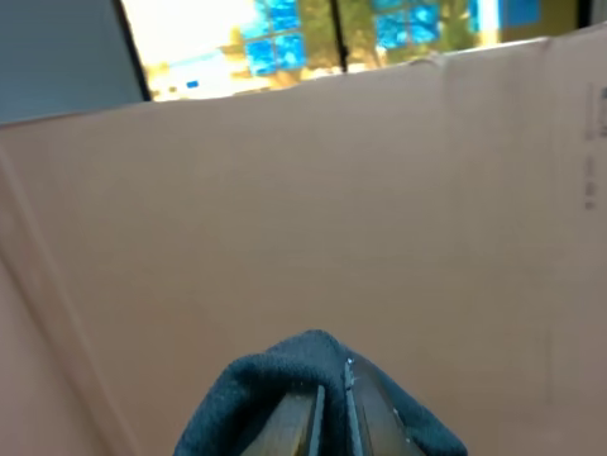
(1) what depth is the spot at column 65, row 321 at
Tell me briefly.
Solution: It's roughly 0.786 m from the lens.
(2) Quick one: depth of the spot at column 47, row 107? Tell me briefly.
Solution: It's about 2.438 m away.
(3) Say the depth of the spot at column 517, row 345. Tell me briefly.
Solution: The depth is 0.632 m.
